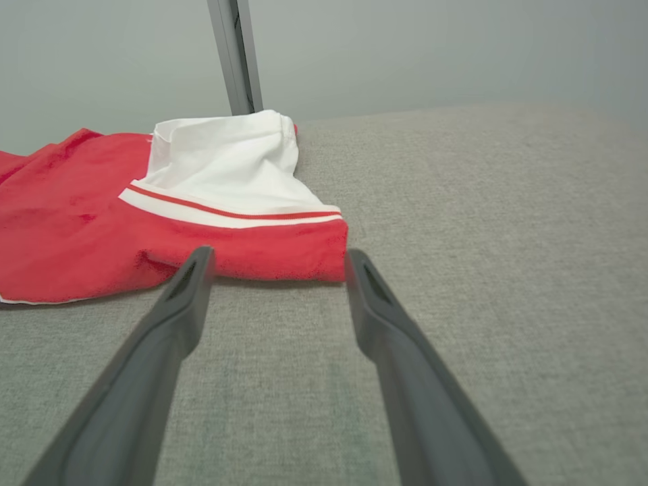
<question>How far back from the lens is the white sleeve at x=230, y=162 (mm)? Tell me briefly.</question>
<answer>That's 215 mm.</answer>
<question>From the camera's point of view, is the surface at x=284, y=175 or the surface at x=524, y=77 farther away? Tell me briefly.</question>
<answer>I think the surface at x=524, y=77.</answer>
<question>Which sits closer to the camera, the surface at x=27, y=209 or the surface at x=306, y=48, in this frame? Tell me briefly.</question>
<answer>Going with the surface at x=27, y=209.</answer>
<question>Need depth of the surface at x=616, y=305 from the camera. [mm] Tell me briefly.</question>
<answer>It's roughly 168 mm from the lens.</answer>
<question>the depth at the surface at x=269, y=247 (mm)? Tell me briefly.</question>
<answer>Roughly 168 mm.</answer>
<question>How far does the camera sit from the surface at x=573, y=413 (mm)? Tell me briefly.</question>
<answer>Roughly 133 mm.</answer>
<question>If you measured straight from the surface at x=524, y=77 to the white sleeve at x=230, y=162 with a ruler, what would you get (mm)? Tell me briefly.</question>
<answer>I get 639 mm.</answer>
